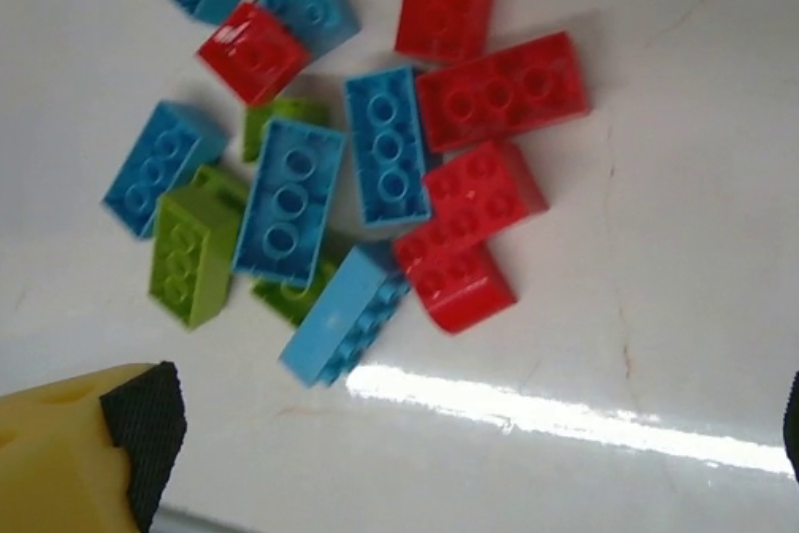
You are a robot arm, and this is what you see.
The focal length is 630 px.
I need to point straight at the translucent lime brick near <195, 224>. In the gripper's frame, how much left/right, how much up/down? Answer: Left: 12.5 cm; down: 6.8 cm.
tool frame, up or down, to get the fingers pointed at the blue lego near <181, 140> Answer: Down.
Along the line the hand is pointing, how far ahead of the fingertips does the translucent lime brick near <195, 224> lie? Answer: Approx. 16.1 cm.
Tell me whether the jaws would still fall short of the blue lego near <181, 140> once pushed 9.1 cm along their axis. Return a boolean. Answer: True
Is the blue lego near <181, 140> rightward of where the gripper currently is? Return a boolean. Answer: False
